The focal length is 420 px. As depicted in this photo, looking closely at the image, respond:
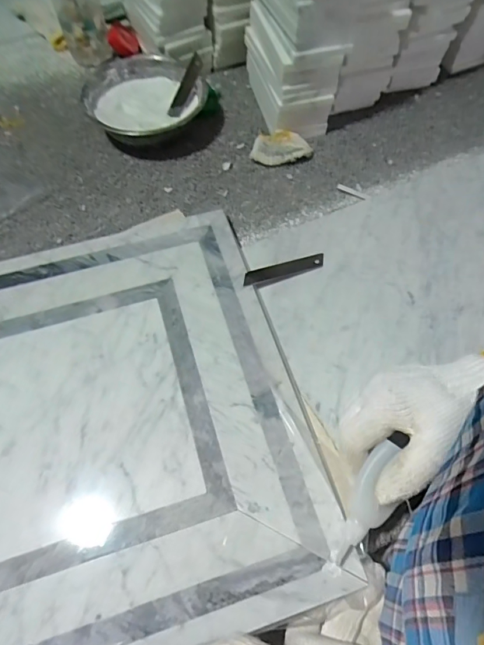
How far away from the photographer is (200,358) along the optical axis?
40.6 centimetres

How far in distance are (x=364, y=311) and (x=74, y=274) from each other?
31.8cm

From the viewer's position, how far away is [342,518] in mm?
335

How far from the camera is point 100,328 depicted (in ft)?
1.387

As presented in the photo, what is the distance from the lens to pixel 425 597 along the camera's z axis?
21.2 cm

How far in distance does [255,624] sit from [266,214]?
0.422 metres

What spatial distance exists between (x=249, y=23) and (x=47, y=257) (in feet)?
1.481

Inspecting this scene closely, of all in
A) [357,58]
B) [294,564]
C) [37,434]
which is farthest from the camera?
[357,58]

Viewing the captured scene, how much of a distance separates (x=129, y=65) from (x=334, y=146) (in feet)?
1.056

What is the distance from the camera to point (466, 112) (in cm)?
62.6

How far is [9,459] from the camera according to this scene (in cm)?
36.0

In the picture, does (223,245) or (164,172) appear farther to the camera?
(164,172)

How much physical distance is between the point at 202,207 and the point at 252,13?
11.84 inches

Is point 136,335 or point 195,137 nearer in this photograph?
point 136,335

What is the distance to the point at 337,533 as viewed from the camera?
0.330 meters

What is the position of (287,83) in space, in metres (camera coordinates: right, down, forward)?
(0.057, -0.304, 0.528)

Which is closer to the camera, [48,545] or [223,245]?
[48,545]

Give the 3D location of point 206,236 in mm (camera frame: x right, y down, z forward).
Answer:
(-41, -100, 481)

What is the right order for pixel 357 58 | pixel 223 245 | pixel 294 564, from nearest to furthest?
pixel 294 564 < pixel 223 245 < pixel 357 58

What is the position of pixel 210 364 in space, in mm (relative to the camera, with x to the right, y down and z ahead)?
(-30, 41, 403)

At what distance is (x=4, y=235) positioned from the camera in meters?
0.514

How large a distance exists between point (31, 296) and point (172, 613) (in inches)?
12.93

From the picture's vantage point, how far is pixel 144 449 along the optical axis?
1.200 ft
